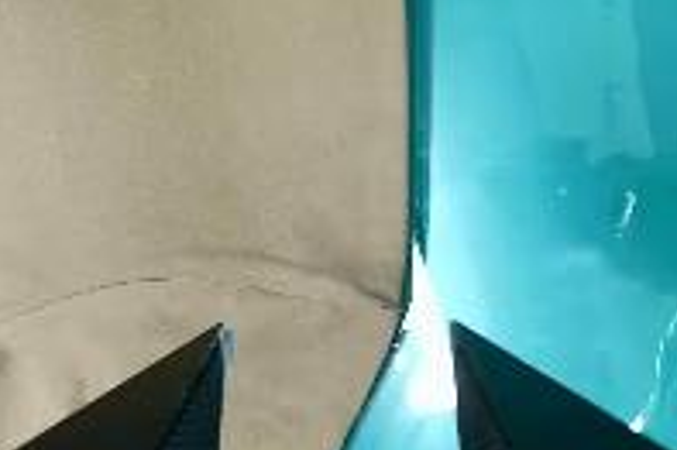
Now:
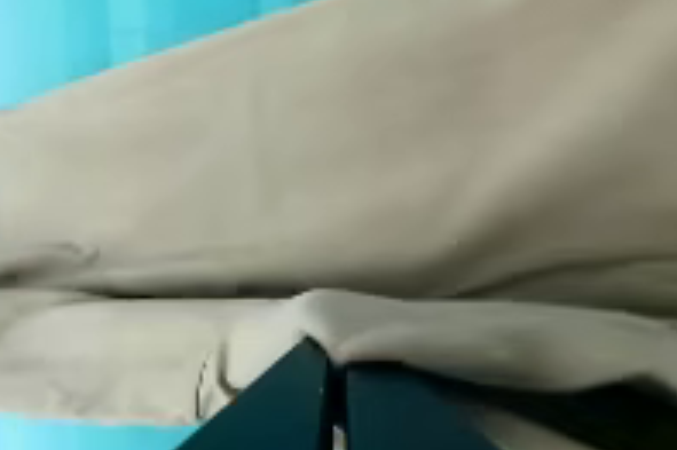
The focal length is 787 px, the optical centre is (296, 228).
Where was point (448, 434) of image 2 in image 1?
on the gripper
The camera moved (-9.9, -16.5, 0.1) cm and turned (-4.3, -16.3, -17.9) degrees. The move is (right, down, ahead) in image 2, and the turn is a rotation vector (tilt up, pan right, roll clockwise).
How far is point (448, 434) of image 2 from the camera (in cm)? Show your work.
Match in image 1: it moves with the camera, so can't triangulate
Estimated depth ≈ 11.5 cm
